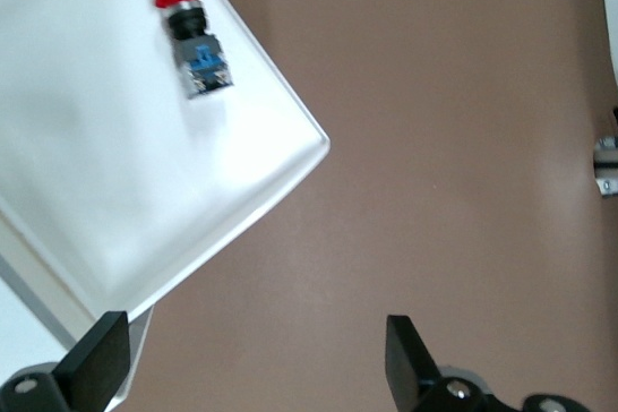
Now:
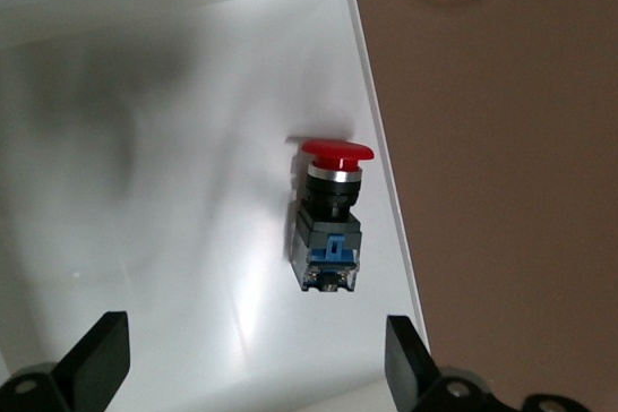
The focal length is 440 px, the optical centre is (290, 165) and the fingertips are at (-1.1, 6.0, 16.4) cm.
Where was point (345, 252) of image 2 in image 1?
[213, 57]
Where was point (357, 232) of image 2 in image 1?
[214, 40]
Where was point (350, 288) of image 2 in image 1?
[230, 83]
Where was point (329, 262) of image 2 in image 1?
[206, 68]
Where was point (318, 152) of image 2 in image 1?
out of view
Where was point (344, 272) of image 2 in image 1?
[220, 72]
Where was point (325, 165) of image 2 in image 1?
[172, 3]
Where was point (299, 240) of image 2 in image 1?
[180, 62]
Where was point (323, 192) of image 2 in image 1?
[178, 22]
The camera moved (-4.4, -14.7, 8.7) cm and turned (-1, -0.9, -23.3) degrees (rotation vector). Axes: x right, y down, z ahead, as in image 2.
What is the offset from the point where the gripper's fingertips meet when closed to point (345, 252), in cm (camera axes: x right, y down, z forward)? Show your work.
Same point in image 1: (213, 57)
Lens distortion: small
Corrected for the turn = (213, 57) rotated by (1, 0.9, 23.3) degrees = (270, 29)
Disparity in y = 29 - 252 = -223 px
Pixels from centre = 29 - 165 = -136 px
Depth = (focal length · move down - pixels from centre · move ahead) / disparity = (440 · (-14.7) - (-136) · 8.7) / (-223) = (-6468 - (-1183.2)) / (-223) = -5284.8 / (-223) = 23.7 cm
Right of the camera = (x - centre x) · depth / focal length = (345 - 290) · 23.7 / 440 = 3.0 cm
Down from the camera = (y - centre y) · depth / focal length = (252 - 165) · 23.7 / 440 = 4.7 cm
From the fingertips = (right, down, depth) - fingertips = (3.0, 4.7, 23.7) - (-1.1, 6.0, 16.4) = (4.1, -1.3, 7.3) cm
Would the fingertips close on that exact spot? no
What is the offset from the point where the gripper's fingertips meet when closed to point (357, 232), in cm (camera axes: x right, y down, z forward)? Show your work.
Same point in image 1: (214, 40)
Lens distortion: small
Corrected for the turn = (214, 40) rotated by (1, 0.9, 23.3) degrees = (278, 13)
Disparity in y = 13 - 232 = -219 px
Pixels from centre = 13 - 165 = -152 px
Depth = (focal length · move down - pixels from centre · move ahead) / disparity = (440 · (-14.7) - (-152) · 8.7) / (-219) = (-6468 - (-1322.4)) / (-219) = -5145.6 / (-219) = 23.5 cm
Right of the camera = (x - centre x) · depth / focal length = (357 - 290) · 23.5 / 440 = 3.6 cm
Down from the camera = (y - centre y) · depth / focal length = (232 - 165) · 23.5 / 440 = 3.6 cm
From the fingertips = (right, down, depth) - fingertips = (3.6, 3.6, 23.5) - (-1.1, 6.0, 16.4) = (4.7, -2.4, 7.1) cm
Would the fingertips close on that exact spot? no
